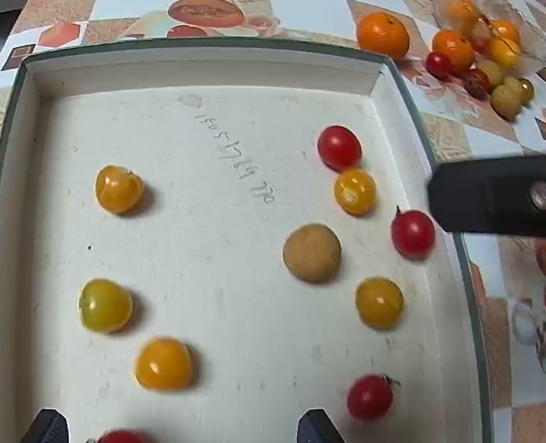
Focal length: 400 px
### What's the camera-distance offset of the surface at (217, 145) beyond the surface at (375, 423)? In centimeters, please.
4.3

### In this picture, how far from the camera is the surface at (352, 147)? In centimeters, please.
20.2

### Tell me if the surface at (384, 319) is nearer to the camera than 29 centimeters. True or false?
True.

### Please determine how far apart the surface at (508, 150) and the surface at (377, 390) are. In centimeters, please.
22.6

